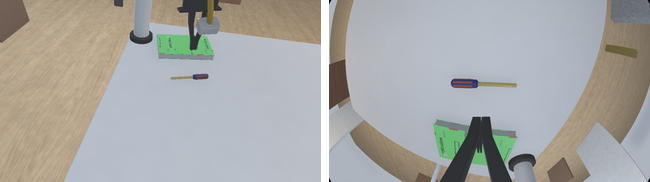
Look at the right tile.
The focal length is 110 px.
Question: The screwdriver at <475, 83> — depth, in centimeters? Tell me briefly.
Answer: From the lens, the screwdriver at <475, 83> is about 20.3cm away.

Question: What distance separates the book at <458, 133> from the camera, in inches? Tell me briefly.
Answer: Measured from the camera, the book at <458, 133> is 9.6in away.

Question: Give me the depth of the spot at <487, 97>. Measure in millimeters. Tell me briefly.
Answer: The spot at <487, 97> is at a depth of 230mm.

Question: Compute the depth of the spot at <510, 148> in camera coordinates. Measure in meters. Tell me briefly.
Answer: The camera sees the spot at <510, 148> at a depth of 0.259m.

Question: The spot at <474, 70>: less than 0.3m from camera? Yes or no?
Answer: yes

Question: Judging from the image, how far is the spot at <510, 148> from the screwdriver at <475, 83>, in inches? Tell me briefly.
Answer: The estimated distance from the screwdriver at <475, 83> to the spot at <510, 148> is 7.3in.

